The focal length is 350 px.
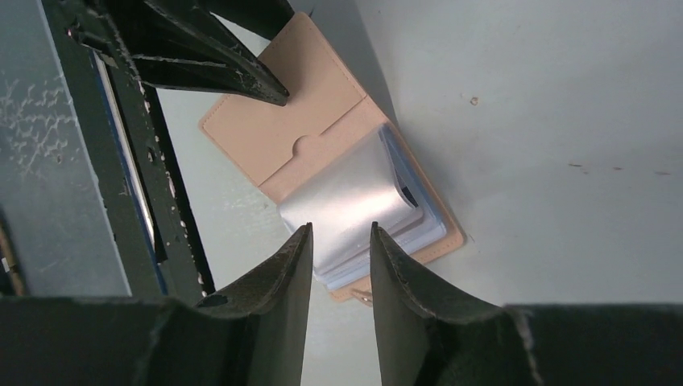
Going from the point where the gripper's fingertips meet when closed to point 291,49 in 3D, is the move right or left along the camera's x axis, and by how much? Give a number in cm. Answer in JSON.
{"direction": "left", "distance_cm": 2.9}

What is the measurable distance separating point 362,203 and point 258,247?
117mm

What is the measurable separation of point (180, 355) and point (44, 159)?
52.7cm

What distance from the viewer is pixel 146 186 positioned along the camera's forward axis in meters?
0.33

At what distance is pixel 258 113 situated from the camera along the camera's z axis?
21.5cm

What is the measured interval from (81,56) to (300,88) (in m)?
0.29

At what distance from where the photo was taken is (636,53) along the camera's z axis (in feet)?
0.48

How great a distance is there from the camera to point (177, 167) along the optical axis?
0.31m

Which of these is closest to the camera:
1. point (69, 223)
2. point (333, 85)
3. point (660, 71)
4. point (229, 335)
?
point (229, 335)

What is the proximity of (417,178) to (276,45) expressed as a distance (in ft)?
0.36

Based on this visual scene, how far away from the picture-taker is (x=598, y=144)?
0.513 feet

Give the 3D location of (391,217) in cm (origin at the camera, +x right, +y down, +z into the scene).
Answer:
(2.5, 1.3, 19.0)

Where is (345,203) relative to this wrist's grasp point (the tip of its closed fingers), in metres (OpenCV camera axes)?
(0.002, -0.011, 0.050)

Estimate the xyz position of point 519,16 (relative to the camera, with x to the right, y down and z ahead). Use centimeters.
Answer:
(8.3, -8.4, 16.3)

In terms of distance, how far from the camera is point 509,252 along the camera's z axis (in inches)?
7.21

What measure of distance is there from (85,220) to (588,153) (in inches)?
18.77

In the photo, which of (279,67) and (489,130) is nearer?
(489,130)

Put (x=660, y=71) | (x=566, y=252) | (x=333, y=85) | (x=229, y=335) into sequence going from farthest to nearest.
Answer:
(x=333, y=85) → (x=566, y=252) → (x=660, y=71) → (x=229, y=335)

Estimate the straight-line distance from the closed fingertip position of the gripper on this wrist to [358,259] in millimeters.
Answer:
74

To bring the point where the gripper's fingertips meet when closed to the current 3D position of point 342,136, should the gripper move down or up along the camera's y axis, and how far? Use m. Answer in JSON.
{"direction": "up", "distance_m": 0.051}

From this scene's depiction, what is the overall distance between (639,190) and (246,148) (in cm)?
21.0

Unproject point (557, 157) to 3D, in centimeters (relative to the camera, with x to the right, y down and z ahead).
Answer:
(10.2, -1.7, 16.5)

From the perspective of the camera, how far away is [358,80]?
0.684 feet

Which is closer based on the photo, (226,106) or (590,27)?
(590,27)

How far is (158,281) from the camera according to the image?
0.34 meters

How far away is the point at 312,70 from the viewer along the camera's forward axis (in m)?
0.20

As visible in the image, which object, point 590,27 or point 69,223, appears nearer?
point 590,27
